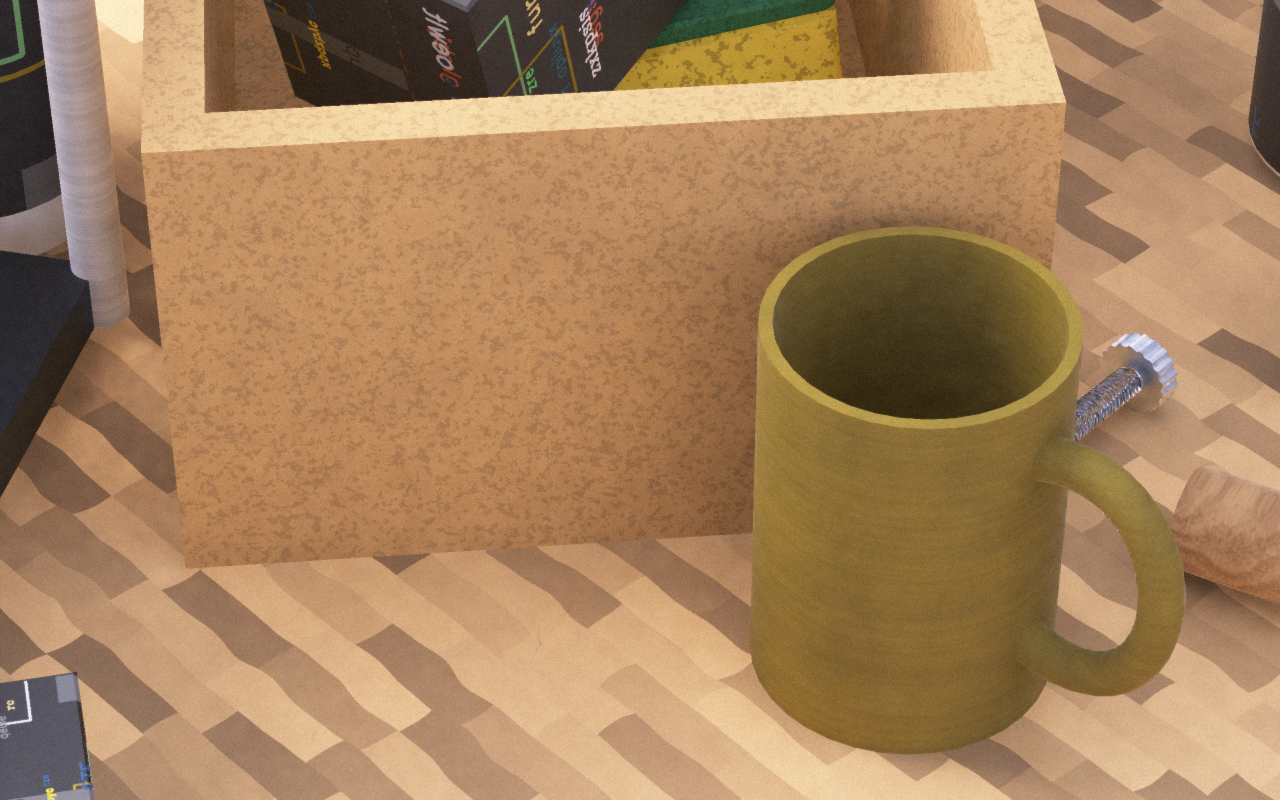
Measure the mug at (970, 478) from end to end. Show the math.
Actual size ≈ 11.3 cm
Endpoints: (964, 746), (977, 235)
Apparent size = sqrt((977 - 964)^2 + (746 - 235)^2) = 511 px
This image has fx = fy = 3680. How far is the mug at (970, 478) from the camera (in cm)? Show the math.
Depth = focal length * actual size / apparent size = 3680 * 11.3 / 511 = 81.4 cm
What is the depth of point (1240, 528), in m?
0.838
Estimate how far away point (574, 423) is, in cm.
84.4
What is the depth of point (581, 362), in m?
0.833
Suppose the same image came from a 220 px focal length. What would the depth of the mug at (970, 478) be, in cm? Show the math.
Depth = focal length * actual size / apparent size = 220 * 11.3 / 511 = 4.9 cm
